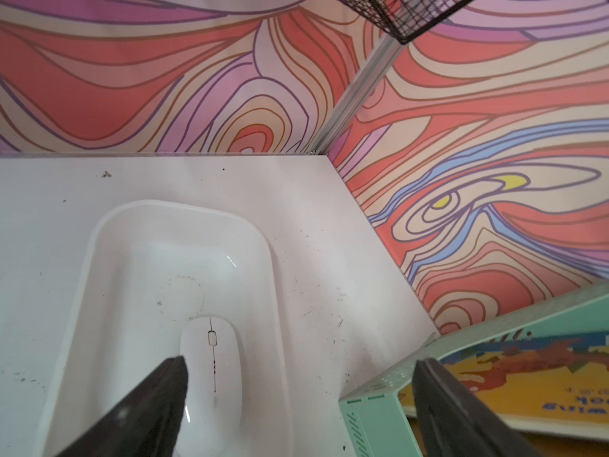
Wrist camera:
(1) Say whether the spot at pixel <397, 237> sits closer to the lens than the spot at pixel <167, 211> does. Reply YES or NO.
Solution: NO
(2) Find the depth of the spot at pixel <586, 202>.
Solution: approximately 364 mm
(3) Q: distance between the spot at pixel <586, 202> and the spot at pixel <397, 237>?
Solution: approximately 288 mm
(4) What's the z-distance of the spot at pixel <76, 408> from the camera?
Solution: approximately 199 mm
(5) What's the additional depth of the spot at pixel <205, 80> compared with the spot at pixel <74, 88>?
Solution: approximately 64 mm
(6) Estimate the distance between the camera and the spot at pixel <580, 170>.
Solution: approximately 363 mm
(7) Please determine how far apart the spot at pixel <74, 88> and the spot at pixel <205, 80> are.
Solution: approximately 154 mm
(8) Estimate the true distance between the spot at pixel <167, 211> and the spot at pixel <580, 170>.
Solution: approximately 559 mm
